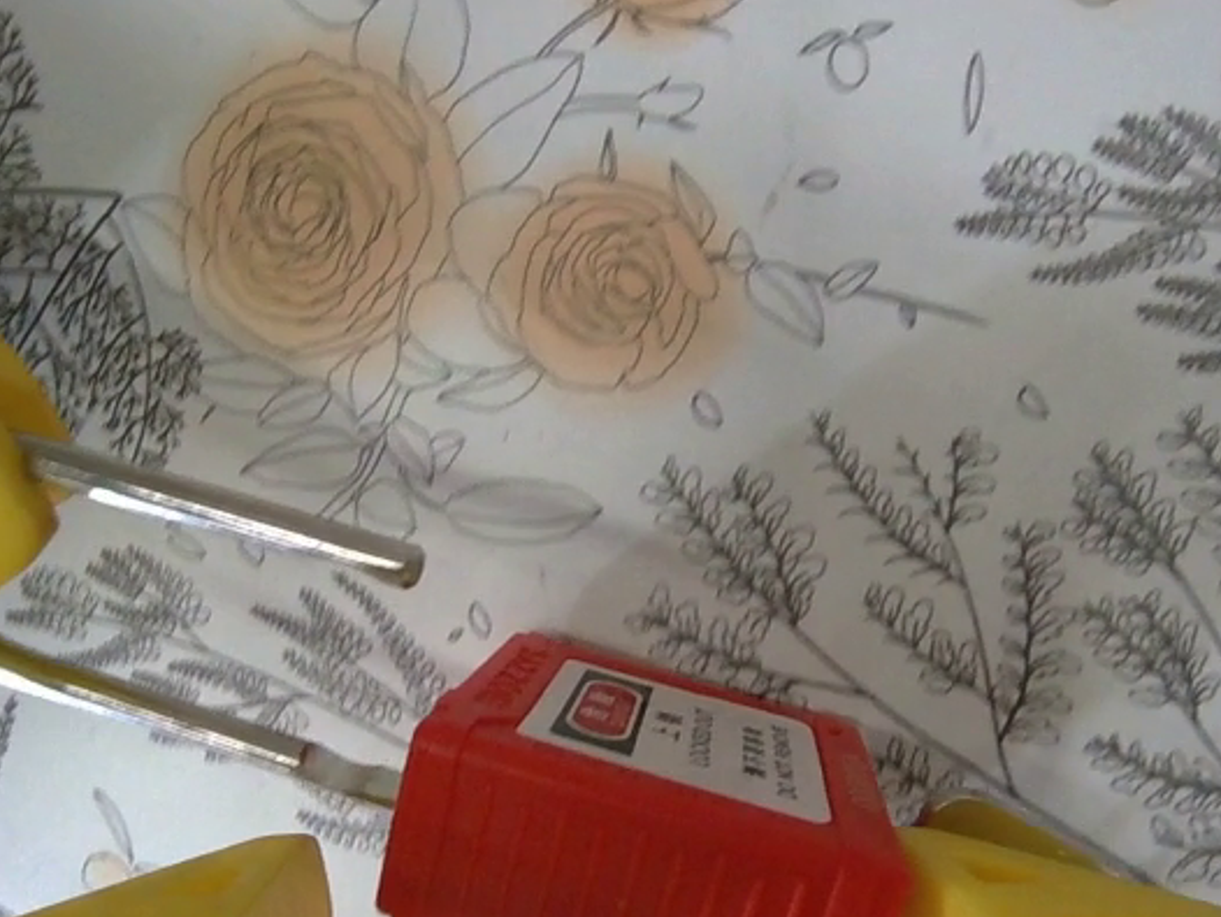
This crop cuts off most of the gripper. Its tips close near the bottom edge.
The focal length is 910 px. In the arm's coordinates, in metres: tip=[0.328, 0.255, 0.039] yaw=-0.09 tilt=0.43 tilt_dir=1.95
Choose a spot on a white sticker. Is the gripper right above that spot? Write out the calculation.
White sticker: at (737, 751)
Where the gripper would land: (598, 874)
Error right in the image: about 0.014 m
Error up in the image: about 0.013 m
Image right, in the arm's axes = (cos(yaw), sin(yaw)) = (cos(-0.09), sin(-0.09)) = (0.996, -0.090)
Image up, in the arm's axes = (-sin(yaw), cos(yaw)) = (0.090, 0.996)
Move = error right * image right + error up * image up = 0.014 * (0.996, -0.090) + 0.013 * (0.090, 0.996) = (0.015, 0.012) m
New position = tip + move = (0.328, 0.255) + (0.015, 0.012) = (0.343, 0.267) m
Length of the move = sqrt(0.015^2 + 0.012^2) = 0.019 m
Lined up (within 0.02 m)? 0.019 < 0.02, so yes
